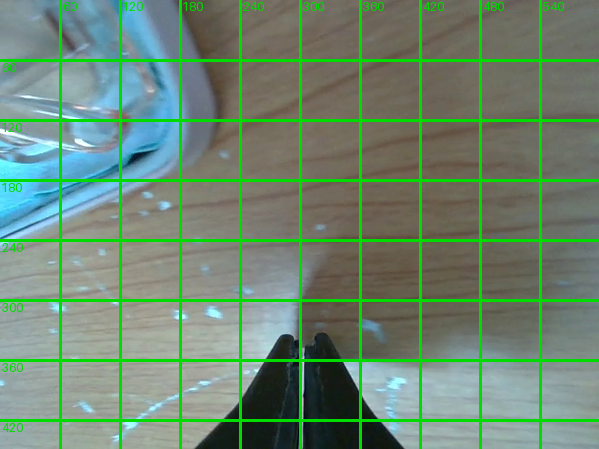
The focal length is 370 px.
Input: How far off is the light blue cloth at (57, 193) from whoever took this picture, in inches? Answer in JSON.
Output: {"result_in": 3.8}
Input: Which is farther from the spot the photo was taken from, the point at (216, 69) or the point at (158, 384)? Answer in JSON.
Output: {"result": "point at (158, 384)"}
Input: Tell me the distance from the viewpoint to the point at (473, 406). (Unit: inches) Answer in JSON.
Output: {"result_in": 3.6}
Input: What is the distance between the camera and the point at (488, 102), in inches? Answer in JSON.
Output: {"result_in": 2.7}
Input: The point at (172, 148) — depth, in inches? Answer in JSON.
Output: {"result_in": 3.0}
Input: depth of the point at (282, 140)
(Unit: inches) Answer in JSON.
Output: {"result_in": 3.3}
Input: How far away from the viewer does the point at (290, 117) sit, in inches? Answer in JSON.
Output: {"result_in": 3.2}
